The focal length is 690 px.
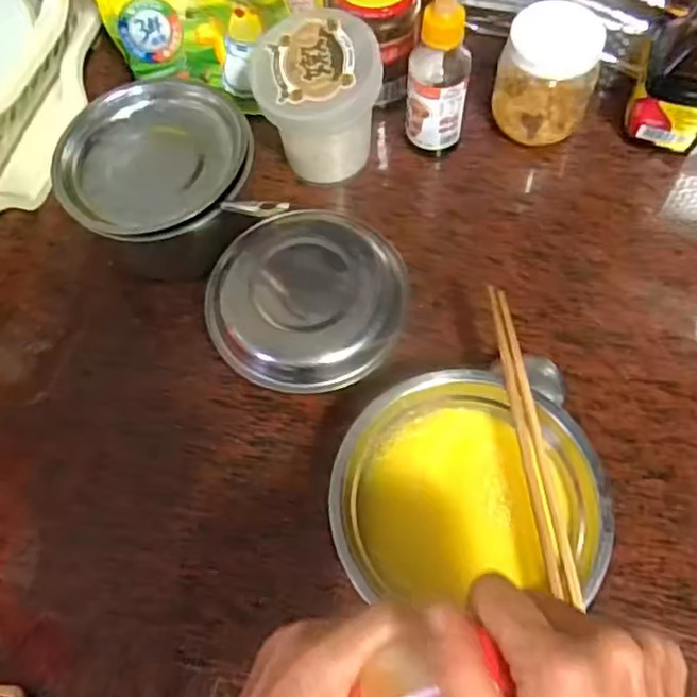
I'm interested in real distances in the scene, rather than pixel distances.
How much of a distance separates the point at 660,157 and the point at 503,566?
38.7 centimetres

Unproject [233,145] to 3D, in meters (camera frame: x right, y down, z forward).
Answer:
(-0.091, -0.161, 0.537)

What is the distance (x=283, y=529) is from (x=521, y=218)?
0.324 m

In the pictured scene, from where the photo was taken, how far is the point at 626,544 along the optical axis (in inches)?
19.19

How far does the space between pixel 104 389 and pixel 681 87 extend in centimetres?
52.1

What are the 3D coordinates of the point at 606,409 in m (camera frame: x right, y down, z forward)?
(0.193, 0.045, 0.526)

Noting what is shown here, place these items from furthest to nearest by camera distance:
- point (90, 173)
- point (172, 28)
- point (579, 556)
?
point (172, 28) > point (90, 173) > point (579, 556)

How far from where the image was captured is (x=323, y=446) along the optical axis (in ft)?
1.705

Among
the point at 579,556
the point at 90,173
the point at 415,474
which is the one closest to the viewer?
the point at 579,556

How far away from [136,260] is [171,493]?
192 mm

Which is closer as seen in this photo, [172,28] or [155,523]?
[155,523]

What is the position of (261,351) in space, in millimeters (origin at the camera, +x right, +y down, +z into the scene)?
(-64, 1, 508)

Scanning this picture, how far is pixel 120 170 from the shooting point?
53.9 cm

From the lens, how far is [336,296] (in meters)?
0.510

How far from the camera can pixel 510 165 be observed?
2.003 ft

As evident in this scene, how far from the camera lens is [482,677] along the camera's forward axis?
0.251 metres

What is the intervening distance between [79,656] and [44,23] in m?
0.489

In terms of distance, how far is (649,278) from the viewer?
56.9 centimetres

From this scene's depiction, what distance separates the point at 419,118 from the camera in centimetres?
57.7

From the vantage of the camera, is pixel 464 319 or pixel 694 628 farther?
pixel 464 319

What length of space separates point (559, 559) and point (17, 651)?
1.206 feet

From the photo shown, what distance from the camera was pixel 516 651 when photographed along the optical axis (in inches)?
9.81

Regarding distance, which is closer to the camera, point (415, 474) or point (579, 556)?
point (579, 556)
